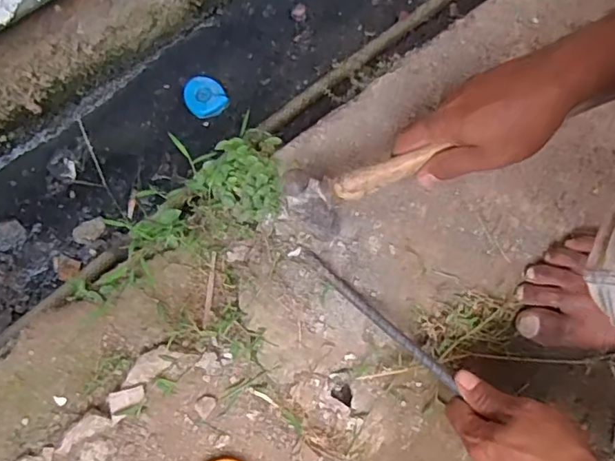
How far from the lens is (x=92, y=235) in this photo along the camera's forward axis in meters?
0.66

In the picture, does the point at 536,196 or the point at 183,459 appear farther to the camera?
the point at 536,196

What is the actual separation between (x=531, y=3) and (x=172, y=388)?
56.3 cm

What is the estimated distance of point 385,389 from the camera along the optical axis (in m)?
0.52

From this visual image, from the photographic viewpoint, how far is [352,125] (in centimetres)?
56.4

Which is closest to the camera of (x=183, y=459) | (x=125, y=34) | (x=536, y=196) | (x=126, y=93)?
(x=183, y=459)

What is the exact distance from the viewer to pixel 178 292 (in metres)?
0.53

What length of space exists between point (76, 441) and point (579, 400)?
0.48m

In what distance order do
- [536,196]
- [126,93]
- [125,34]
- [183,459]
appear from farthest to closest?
[126,93]
[125,34]
[536,196]
[183,459]

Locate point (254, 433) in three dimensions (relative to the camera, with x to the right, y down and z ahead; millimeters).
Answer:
(-50, 191, 509)

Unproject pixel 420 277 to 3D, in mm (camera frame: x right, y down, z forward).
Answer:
(111, 46, 540)

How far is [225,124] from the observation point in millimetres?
715

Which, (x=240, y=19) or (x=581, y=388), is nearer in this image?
(x=581, y=388)

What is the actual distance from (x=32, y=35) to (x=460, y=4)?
564mm

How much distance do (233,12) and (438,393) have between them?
0.55 metres

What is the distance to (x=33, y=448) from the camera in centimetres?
48.5

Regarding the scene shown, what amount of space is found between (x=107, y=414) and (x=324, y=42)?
0.54 meters

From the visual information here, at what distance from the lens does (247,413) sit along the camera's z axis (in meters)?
0.51

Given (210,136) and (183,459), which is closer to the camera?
(183,459)

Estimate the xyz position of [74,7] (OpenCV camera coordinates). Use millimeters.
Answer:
(-247, -237, 545)

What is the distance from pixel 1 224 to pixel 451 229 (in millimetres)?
546

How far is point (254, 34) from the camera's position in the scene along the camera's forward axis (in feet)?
2.40

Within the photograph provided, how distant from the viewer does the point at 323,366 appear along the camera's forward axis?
51.6 cm
